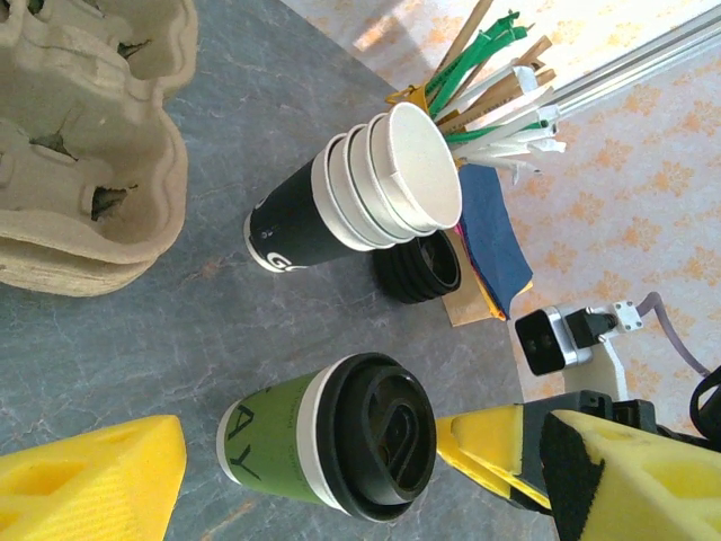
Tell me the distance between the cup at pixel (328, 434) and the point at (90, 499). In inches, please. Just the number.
6.4
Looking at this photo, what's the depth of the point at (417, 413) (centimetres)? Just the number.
25.9
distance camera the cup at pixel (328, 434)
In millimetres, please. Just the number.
218
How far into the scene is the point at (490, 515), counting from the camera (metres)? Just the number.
0.530
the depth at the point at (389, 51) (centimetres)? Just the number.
64.2
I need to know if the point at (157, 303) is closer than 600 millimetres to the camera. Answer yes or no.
Yes
